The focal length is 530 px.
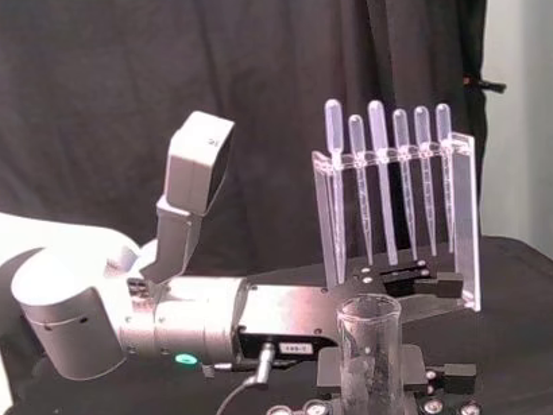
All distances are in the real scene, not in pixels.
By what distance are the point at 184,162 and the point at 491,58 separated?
48.04 inches

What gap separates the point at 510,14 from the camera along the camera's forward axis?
1148 mm

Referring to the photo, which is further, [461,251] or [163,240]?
[461,251]

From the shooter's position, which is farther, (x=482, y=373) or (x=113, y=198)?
(x=113, y=198)

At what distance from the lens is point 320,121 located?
1.117 m

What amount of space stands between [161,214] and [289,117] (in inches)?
35.42

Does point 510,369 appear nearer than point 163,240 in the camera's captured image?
No

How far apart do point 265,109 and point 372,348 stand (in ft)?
3.485

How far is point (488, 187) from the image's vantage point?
1439mm

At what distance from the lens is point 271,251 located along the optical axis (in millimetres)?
1287

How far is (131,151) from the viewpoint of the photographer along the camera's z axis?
1261 mm

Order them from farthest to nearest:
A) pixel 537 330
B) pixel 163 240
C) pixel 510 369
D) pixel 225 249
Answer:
pixel 225 249 → pixel 537 330 → pixel 510 369 → pixel 163 240

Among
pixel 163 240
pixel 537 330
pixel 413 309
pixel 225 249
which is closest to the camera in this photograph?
pixel 163 240

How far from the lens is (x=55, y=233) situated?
1.370 ft

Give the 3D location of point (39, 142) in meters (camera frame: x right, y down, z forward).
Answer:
(-0.548, -0.155, 1.291)

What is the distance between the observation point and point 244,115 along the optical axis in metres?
1.187

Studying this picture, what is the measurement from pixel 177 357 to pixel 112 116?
0.979 meters

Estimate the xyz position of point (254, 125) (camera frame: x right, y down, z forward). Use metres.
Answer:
(-0.048, -0.184, 1.193)

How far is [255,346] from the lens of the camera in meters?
0.353

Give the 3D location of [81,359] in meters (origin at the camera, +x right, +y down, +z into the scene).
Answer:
(-0.128, 0.100, 0.374)

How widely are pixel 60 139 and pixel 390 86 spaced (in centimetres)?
79.1

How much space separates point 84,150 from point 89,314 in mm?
995

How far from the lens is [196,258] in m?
1.321
